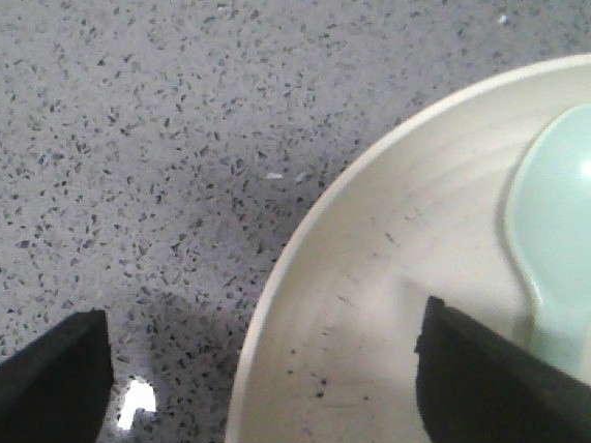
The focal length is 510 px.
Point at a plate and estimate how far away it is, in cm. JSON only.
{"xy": [403, 231], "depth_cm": 14.8}
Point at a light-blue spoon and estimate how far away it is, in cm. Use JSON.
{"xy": [548, 206], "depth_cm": 13.8}
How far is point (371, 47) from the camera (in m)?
0.163
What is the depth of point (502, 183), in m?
0.146
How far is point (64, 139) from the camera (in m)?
0.167
